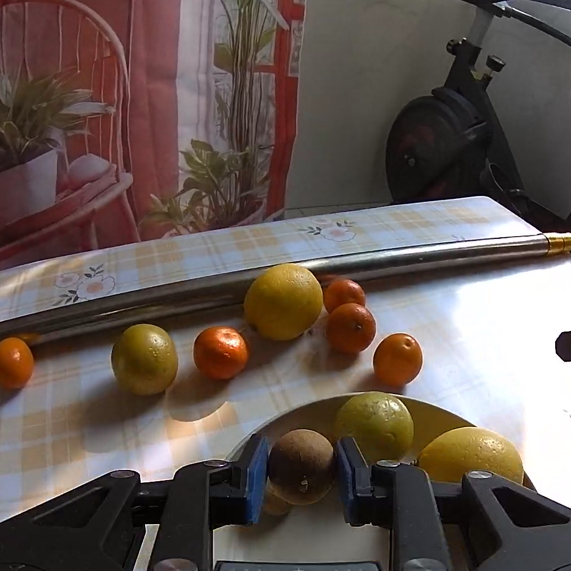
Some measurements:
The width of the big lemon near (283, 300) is 60 mm.
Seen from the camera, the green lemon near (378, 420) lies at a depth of 229 mm.
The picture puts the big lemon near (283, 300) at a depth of 305 mm.
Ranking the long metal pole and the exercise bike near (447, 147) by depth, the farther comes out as the exercise bike.
